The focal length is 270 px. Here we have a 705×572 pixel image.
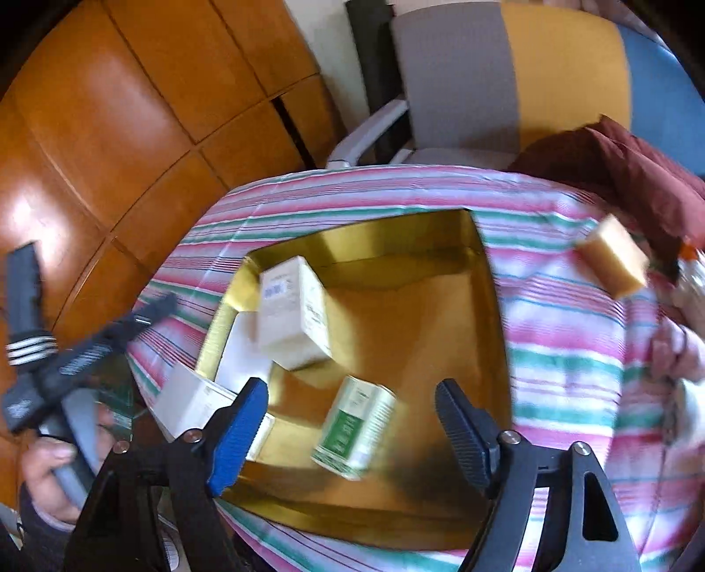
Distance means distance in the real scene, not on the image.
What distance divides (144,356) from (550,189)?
694 mm

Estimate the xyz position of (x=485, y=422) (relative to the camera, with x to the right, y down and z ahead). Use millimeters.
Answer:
(47, 40, 80)

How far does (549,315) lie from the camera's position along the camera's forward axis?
0.190 metres

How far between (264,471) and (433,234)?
28.8 centimetres

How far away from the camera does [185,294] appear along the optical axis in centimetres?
43.3

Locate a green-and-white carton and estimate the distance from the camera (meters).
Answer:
(353, 427), 0.174 meters

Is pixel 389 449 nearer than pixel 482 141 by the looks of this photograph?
Yes

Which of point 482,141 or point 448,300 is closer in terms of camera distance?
point 448,300

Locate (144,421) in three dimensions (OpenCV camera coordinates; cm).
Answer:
(-33.9, 18.5, 32.1)

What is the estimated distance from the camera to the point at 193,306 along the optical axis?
40.0 centimetres

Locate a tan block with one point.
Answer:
(613,264)

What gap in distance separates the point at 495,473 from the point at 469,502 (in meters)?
0.128

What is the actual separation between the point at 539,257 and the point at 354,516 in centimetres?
29.1

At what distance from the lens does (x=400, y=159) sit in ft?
2.699

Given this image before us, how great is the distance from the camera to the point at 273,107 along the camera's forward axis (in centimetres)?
82.4

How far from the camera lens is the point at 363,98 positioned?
993 millimetres

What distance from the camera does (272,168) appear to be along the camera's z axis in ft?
3.047

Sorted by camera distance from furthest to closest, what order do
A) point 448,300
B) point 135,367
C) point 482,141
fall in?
1. point 482,141
2. point 135,367
3. point 448,300

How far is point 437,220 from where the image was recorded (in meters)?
0.249
